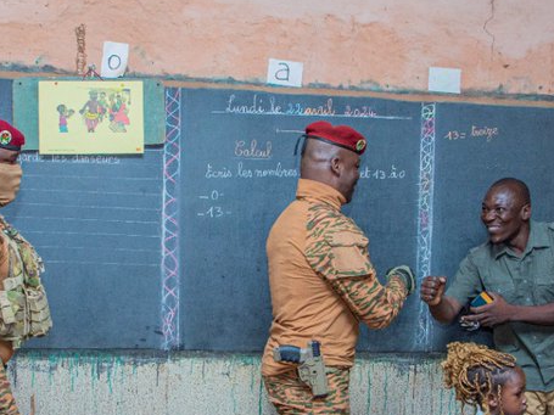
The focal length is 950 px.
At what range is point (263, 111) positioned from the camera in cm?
469

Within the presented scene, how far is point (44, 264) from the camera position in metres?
4.48

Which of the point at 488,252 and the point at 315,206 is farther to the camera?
the point at 488,252

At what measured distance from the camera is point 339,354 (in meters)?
3.82

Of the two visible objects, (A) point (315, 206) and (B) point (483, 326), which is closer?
(A) point (315, 206)

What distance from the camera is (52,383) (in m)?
4.48

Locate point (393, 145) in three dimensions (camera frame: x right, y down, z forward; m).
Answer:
(0.59, -0.31, 4.83)

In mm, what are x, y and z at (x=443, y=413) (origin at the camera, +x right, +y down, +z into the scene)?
(865, 1070, 4894)

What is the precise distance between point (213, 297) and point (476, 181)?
1.49 meters

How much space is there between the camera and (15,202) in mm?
4435

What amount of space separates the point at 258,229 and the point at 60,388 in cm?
123

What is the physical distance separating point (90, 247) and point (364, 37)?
1.73m

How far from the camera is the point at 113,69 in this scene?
4.54 metres

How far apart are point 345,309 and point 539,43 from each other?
209 cm

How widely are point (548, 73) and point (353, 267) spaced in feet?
6.70

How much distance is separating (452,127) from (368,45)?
0.60m

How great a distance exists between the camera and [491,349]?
14.1 feet

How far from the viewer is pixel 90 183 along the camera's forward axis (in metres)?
4.52

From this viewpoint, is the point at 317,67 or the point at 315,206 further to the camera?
the point at 317,67

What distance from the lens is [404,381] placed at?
486 cm

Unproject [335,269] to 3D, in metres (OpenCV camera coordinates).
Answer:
(0.23, 0.24, 3.68)
